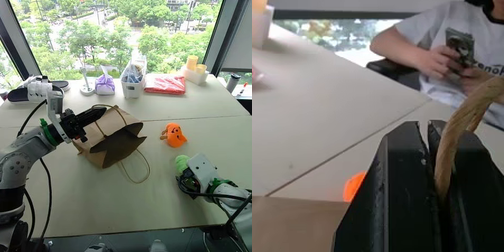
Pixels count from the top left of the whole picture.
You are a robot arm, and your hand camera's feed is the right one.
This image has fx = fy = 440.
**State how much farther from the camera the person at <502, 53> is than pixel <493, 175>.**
1.016 m

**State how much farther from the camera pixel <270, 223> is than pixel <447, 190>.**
0.287 m

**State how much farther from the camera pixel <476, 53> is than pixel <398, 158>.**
1.021 m

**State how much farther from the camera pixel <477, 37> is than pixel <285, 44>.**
0.279 m

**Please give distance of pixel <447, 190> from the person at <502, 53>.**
1.077 m

